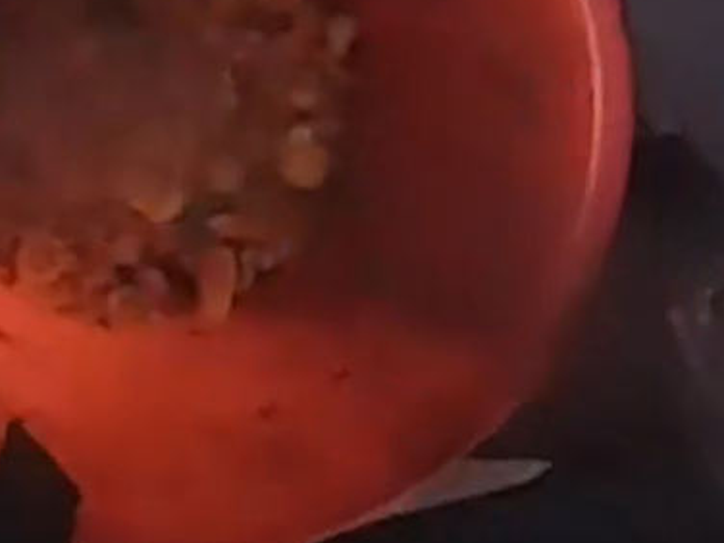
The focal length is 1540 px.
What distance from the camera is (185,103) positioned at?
2.570 ft

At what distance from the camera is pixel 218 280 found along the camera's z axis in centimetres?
80.4

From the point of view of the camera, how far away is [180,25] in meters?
0.78

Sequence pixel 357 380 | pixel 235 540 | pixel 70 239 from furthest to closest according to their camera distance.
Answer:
pixel 70 239, pixel 357 380, pixel 235 540

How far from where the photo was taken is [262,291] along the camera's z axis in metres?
0.81

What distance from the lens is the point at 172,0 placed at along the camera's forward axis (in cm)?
77.1

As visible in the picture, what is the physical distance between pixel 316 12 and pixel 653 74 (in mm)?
461

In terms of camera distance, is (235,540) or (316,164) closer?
(235,540)

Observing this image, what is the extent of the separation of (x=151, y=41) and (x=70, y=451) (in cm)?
23.9

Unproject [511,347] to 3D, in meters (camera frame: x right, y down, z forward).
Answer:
(0.059, 0.030, 0.627)

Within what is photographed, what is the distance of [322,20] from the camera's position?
2.577 feet

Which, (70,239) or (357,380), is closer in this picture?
(357,380)

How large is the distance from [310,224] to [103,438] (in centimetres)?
21.1

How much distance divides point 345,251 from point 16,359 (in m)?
0.18

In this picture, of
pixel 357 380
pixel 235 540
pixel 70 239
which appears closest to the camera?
pixel 235 540

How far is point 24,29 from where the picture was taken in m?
0.75

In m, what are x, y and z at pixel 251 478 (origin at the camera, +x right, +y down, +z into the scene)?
(-0.045, 0.082, 0.623)

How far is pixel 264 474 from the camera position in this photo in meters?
0.63

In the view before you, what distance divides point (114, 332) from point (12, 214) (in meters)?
0.08

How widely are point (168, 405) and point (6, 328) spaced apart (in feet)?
0.32

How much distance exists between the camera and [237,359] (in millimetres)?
737

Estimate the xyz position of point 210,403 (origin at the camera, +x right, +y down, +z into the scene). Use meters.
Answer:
(-0.068, 0.058, 0.689)
